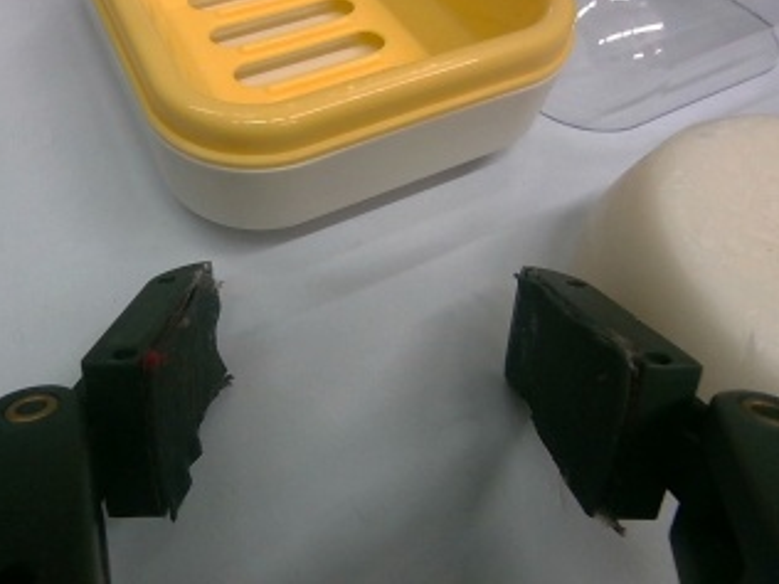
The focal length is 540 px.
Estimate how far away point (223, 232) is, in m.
0.125
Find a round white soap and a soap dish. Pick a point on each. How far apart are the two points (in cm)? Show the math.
Round white soap: at (708, 250), depth ≈ 8.2 cm
Soap dish: at (316, 97), depth ≈ 9.4 cm
Gap in the image plane ≈ 6.7 cm
Depth gap = 9.4 - 8.2 = 1.2 cm
Total distance = √(gap in the image plane² + depth gap²) = √(6.7² + 1.2²) = 6.8 cm
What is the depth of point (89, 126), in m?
0.142
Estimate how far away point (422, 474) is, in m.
0.099
